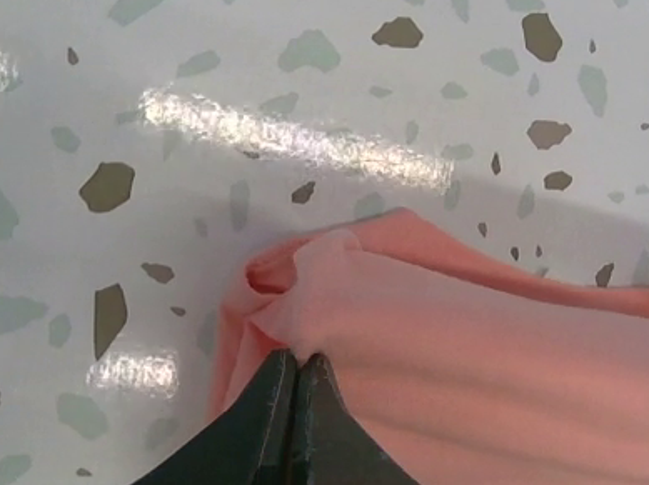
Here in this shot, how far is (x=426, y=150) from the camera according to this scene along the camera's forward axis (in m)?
0.249

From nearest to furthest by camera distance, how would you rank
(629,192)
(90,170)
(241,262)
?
(90,170) → (241,262) → (629,192)

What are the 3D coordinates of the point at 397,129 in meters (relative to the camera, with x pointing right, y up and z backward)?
(0.027, 0.042, -0.243)

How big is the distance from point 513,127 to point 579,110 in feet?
0.108

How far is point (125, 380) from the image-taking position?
0.747 ft

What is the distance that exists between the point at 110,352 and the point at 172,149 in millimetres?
73

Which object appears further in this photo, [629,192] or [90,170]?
[629,192]

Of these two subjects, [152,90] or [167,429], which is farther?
[167,429]

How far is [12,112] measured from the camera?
7.94 inches

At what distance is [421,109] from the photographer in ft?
0.803

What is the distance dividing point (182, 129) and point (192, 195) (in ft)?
0.074

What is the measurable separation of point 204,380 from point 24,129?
10.5 centimetres

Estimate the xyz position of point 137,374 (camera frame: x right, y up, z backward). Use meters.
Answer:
(-0.066, -0.046, -0.228)

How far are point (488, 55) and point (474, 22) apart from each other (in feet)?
0.045

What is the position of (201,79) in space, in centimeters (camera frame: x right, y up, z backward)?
(-4.1, 5.4, -21.8)

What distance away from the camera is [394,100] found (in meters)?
0.241

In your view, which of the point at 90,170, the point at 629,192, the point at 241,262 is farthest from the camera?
the point at 629,192

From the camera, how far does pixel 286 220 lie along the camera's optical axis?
236 mm

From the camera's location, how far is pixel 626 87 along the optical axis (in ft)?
0.896

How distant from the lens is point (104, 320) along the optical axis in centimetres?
22.2

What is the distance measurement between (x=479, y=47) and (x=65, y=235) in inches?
6.48

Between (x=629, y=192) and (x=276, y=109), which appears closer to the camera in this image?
(x=276, y=109)

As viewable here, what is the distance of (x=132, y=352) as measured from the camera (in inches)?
8.92
